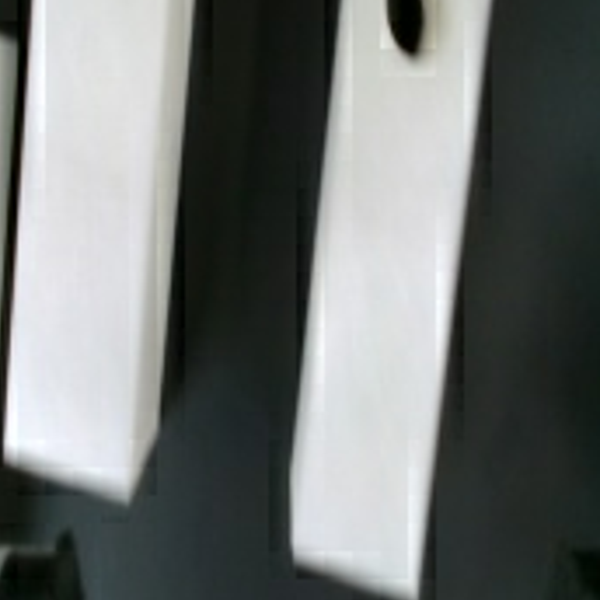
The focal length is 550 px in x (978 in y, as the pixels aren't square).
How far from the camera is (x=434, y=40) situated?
0.14 m

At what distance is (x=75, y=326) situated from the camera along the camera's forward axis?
0.421 ft

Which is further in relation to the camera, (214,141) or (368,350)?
(214,141)

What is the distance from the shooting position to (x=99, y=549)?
164 mm

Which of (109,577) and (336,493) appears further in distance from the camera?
(109,577)

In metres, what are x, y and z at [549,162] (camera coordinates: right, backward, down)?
(0.070, -0.158, -0.022)

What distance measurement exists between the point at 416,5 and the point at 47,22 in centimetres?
9.4

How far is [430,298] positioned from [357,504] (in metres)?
0.03

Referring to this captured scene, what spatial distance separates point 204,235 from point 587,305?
0.11 m

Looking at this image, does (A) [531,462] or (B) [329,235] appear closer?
(B) [329,235]

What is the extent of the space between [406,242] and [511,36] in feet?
0.18

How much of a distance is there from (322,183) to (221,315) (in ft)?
0.12

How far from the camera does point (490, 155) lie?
0.517 ft

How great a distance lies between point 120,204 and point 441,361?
0.255 feet

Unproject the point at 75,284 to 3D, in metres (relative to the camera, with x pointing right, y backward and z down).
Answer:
(-0.053, -0.128, -0.002)

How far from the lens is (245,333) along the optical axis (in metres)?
0.16

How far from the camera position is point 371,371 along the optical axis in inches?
5.16

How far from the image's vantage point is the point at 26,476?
16.1cm

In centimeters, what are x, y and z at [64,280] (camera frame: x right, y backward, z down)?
(-5.5, -12.8, -0.3)

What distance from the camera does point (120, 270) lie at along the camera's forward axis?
0.419ft

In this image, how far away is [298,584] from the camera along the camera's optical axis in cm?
16.7
